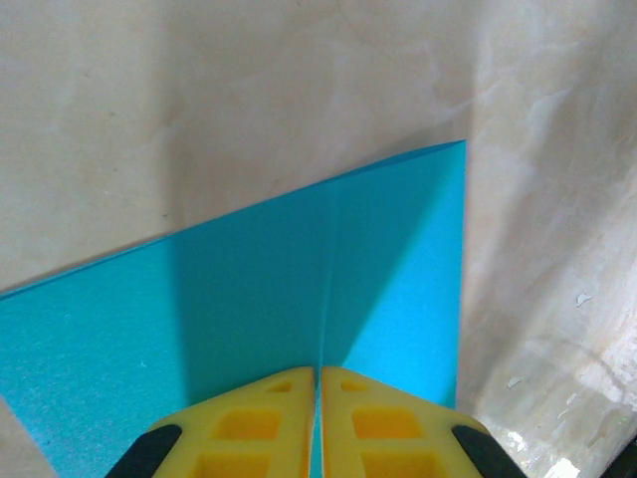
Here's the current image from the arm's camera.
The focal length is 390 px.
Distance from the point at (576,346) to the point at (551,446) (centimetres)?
~7.2 cm
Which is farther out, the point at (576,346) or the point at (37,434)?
the point at (576,346)
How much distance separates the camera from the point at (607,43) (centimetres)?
~12.0 cm
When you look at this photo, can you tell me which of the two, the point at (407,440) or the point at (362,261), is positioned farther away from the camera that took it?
the point at (362,261)
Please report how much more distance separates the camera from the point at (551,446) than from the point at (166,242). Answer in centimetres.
~15.4 cm
